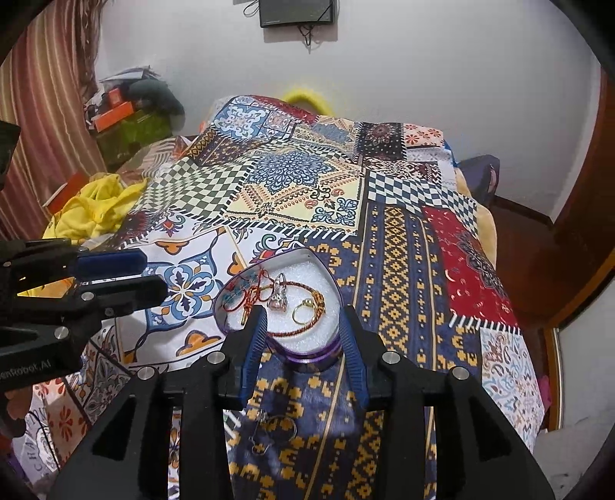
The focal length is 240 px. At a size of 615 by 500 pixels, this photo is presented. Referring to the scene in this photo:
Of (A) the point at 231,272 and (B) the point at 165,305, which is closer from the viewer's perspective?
(B) the point at 165,305

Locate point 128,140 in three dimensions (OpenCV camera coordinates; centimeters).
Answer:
(-110.7, -73.6, 110.2)

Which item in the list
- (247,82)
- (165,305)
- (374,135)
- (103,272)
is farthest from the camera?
(247,82)

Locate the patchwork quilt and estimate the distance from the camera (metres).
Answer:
(404, 239), 0.244 metres

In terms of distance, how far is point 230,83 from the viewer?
1174 mm

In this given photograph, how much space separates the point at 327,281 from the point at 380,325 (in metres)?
0.057

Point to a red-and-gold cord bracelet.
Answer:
(308, 327)

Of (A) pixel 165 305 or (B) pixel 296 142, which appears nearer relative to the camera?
(A) pixel 165 305

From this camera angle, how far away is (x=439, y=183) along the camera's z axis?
49.1cm

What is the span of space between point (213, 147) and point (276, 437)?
0.568 m

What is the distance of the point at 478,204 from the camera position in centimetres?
38.9

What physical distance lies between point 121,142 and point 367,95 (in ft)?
5.143

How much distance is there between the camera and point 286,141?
53.8 cm

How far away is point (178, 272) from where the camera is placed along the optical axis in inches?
9.27

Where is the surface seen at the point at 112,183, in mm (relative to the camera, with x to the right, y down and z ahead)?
(-572, -215, 532)

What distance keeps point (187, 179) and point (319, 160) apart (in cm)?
26.7

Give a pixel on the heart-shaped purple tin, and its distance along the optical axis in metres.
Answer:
(308, 356), 0.142 metres

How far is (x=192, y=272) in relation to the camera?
0.785ft

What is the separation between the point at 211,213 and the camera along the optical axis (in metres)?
0.302

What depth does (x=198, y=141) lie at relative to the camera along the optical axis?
0.479m

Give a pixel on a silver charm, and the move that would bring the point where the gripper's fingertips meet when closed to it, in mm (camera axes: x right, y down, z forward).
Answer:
(278, 294), offset (-19, -4, 60)
